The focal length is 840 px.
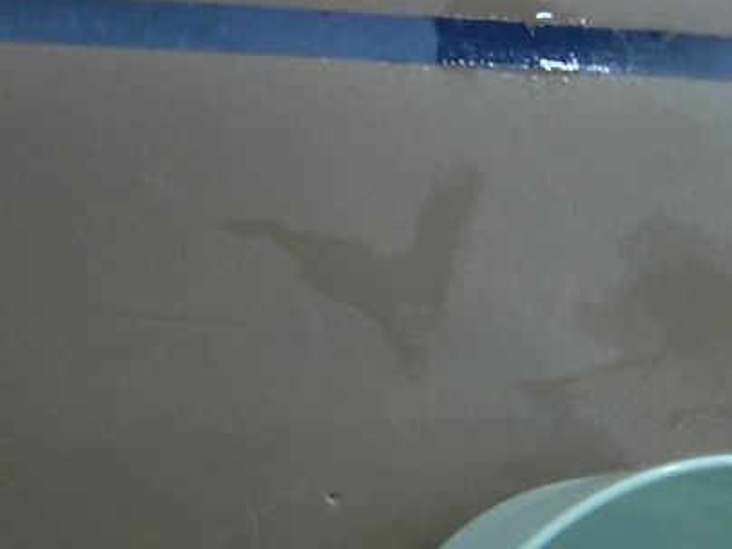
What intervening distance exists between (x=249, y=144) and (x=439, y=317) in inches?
2.08

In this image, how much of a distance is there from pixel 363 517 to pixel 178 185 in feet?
0.252

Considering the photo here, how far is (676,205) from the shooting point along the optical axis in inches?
7.62

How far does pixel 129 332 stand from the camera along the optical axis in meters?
0.160

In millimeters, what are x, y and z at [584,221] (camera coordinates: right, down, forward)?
(47, -11, 187)

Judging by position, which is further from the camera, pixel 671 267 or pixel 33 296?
pixel 671 267

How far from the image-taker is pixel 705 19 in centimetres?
19.6

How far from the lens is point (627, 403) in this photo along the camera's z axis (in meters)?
0.189

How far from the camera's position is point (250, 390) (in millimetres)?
166

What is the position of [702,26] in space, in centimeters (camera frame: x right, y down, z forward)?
(7.4, -5.5, 19.6)

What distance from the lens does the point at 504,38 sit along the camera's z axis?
183 mm

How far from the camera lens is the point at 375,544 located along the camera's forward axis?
6.78 inches

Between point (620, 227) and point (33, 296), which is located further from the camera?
point (620, 227)

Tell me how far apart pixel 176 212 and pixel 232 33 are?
3.7cm

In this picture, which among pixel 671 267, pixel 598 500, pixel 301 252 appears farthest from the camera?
pixel 671 267

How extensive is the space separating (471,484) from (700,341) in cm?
6.2

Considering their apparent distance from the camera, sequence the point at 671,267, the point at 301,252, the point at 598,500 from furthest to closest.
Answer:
the point at 671,267 > the point at 301,252 > the point at 598,500

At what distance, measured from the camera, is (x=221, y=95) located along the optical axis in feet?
0.546

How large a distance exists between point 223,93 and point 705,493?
12.6 cm

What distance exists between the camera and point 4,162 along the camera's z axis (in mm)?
155

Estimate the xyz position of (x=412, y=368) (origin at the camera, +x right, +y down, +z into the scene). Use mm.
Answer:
(10, 20, 176)

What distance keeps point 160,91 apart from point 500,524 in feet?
0.349

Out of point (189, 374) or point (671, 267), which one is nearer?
point (189, 374)
